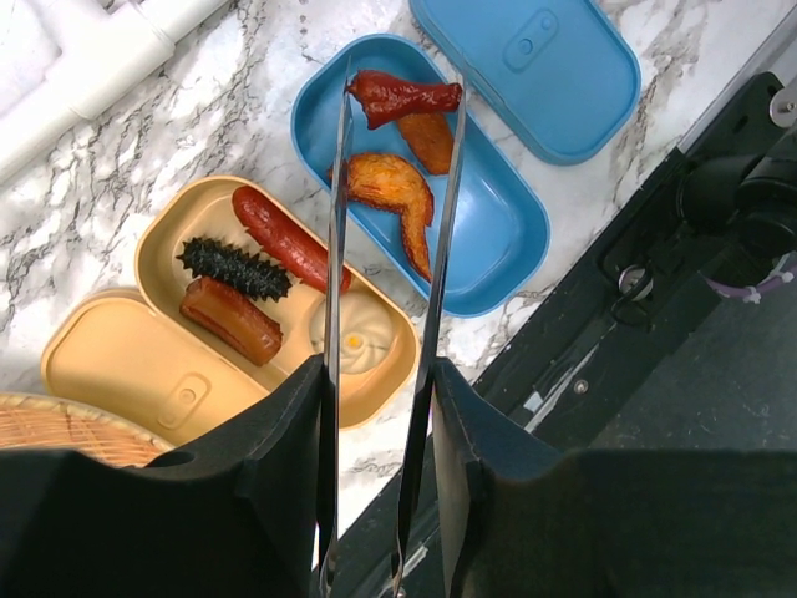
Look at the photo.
The arm nudges the blue lid directly toward the red sausage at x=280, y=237. In which image direction does the blue lid move, right or left?

left

Suppose a detector swapped the horizontal pixel positions of the red sausage and the blue lid, with x growing rightward. Would the x-value it gives the red sausage be too large or too small?

too large

If this photo were printed mirror-reversed across a two-page spread, which page would the wicker tray at x=34, y=422 be on, right or left?

right

On a centred gripper, which side is a bumper pad against the wicker tray at x=34, y=422 least needed, left or right?

right

